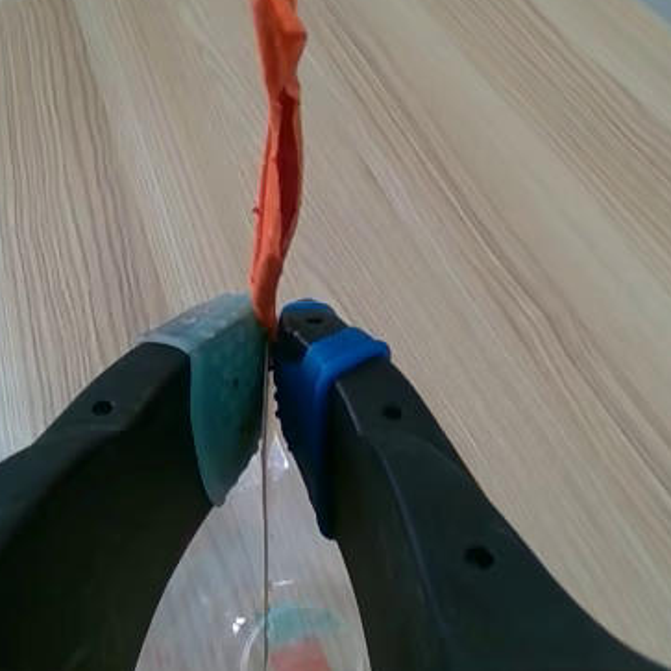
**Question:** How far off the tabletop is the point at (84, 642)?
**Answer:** The point at (84, 642) is 23.1 cm above the tabletop.

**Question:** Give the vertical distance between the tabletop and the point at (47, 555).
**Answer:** Relative to the tabletop, the height of the point at (47, 555) is 24.4 cm.

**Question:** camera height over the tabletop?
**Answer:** The camera is 31.4 cm above the tabletop.

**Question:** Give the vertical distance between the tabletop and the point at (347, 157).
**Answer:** Measured up from the tabletop, the point at (347, 157) is at 0.0 cm.

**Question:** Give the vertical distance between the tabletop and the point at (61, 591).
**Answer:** The point at (61, 591) is 23.9 cm above the tabletop.

